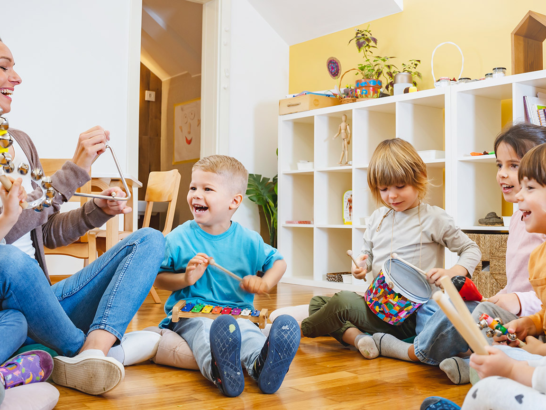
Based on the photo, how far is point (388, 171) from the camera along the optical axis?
5.96 ft

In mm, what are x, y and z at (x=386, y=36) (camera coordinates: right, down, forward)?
(800, -1188, 4053)

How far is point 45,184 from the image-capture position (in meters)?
1.21

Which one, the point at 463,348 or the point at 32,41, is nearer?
the point at 463,348

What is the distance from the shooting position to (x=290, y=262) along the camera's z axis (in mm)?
4264

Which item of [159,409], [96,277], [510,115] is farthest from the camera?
[510,115]

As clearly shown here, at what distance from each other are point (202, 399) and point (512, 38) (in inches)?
99.2

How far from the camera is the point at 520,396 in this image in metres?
0.79

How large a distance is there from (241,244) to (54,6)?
3.01m

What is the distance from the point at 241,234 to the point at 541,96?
2008 mm

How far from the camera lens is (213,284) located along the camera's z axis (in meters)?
1.68

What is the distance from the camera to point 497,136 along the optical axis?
5.82 ft

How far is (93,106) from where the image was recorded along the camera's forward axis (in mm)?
4062

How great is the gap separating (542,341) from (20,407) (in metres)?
1.10

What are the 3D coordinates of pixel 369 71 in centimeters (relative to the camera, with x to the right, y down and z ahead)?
(66, -91, 392)

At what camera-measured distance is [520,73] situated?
2.96 m

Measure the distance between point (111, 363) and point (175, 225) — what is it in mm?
4795

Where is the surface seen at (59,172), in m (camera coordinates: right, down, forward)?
(-0.51, -0.08, 1.39)

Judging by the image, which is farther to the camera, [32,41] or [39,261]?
[32,41]

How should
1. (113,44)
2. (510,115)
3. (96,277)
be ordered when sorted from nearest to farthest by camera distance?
(96,277) → (510,115) → (113,44)

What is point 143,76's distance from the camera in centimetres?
601

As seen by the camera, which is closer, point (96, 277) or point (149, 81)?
point (96, 277)

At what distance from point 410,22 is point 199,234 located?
110 inches
